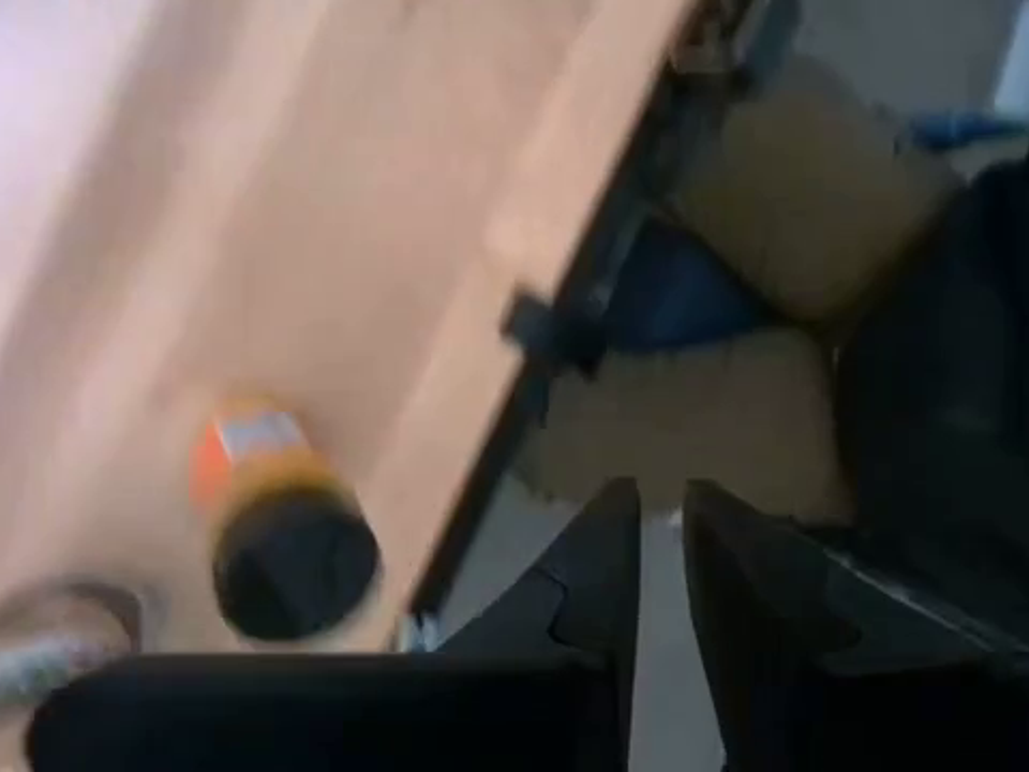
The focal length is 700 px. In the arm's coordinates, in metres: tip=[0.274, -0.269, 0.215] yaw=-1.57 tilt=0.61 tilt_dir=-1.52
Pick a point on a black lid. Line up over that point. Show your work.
Black lid: at (286, 545)
Going straight down, the gripper lands at: (307, 303)
Error right in the picture: about -0.037 m
Error up in the picture: about -0.046 m
Picture right, in the arm's axes = (cos(yaw), sin(yaw)) = (cos(-1.57), sin(-1.57)) = (0.001, -1.000)
Picture up, in the arm's axes = (-sin(yaw), cos(yaw)) = (1.000, 0.001)
Move = error right * picture right + error up * picture up = -0.037 * (0.001, -1.000) + (-0.046) * (1.000, 0.001) = (-0.046, 0.037) m
New position = tip + move = (0.274, -0.269) + (-0.046, 0.037) = (0.228, -0.232) m
Distance to move = sqrt((-0.046)^2 + 0.037^2) = 0.059 m
Lined up to begin with (within 0.02 m)? 0.059 >= 0.02, so no
